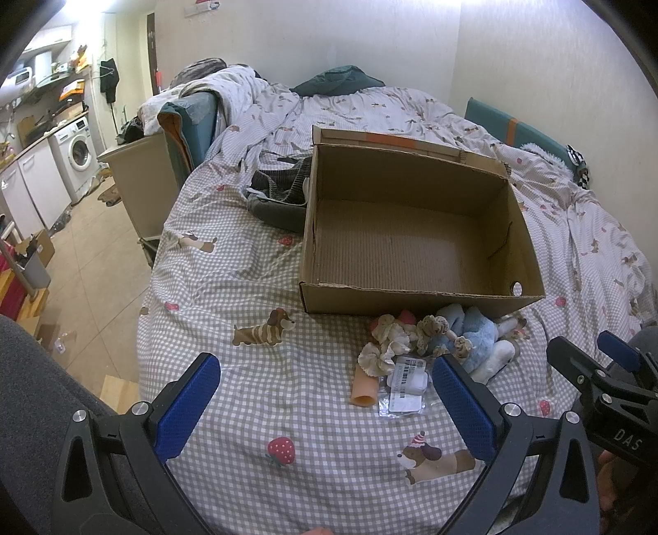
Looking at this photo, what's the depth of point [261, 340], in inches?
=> 9.2 in from the camera.
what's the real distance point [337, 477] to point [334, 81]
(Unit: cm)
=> It comes to 160.4 cm.
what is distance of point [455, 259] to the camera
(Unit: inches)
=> Maybe 10.6 in.
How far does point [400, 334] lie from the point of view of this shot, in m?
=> 0.197 m or so.
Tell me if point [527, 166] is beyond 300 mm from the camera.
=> yes
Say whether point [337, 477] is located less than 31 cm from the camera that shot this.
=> yes
